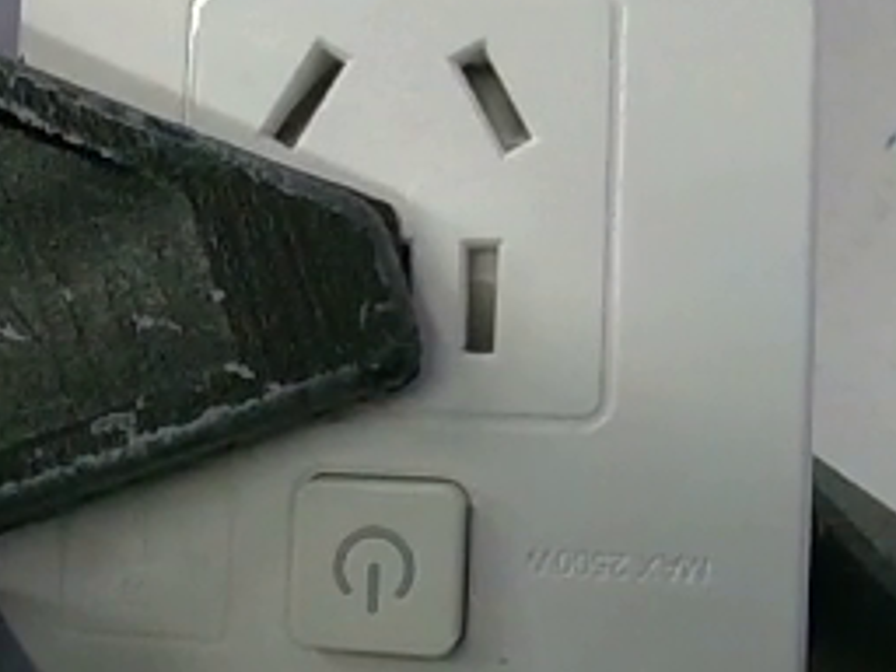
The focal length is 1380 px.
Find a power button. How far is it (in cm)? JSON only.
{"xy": [379, 575], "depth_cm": 9.2}
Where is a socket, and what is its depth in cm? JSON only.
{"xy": [575, 103], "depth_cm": 9.4}
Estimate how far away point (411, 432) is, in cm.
9.4
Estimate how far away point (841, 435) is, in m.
0.323
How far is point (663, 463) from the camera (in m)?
0.092
